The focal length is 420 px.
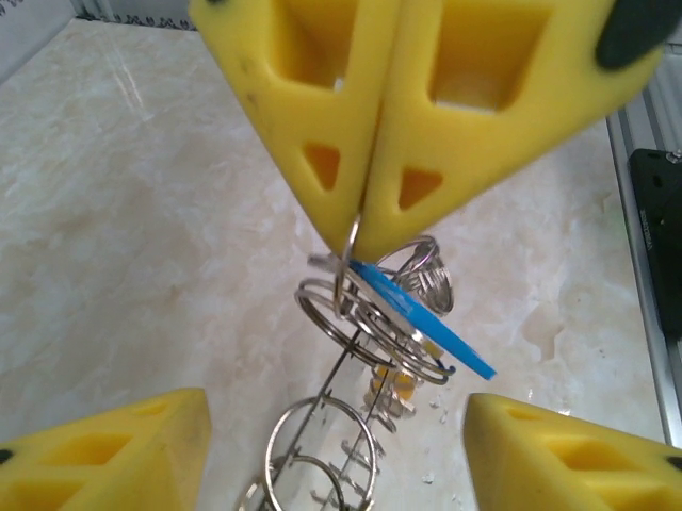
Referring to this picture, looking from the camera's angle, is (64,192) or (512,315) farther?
(64,192)

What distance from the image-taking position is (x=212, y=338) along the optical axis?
31.5 centimetres

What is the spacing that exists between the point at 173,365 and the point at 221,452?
0.07m

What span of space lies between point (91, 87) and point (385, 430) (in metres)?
0.51

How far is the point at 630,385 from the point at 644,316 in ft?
0.20

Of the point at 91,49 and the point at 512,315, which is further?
the point at 91,49

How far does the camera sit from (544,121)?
4.3 cm

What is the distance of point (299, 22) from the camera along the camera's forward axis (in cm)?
5.2

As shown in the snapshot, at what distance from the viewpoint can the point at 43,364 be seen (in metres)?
0.31

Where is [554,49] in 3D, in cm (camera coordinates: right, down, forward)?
(2.2, -2.1, 4.1)

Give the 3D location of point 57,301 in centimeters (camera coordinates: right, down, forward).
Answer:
(-22.4, 3.5, 33.6)

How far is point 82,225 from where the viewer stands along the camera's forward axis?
0.38 m

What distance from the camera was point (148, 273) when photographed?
0.35 m

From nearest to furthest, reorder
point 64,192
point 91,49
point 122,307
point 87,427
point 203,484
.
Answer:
point 87,427
point 203,484
point 122,307
point 64,192
point 91,49

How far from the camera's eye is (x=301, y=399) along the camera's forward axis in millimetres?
286

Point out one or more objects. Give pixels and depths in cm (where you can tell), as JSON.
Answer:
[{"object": "pale tabletop", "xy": [128, 213], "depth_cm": 38.7}, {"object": "tiny blue-headed key", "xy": [427, 326]}]

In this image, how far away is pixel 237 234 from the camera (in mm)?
369
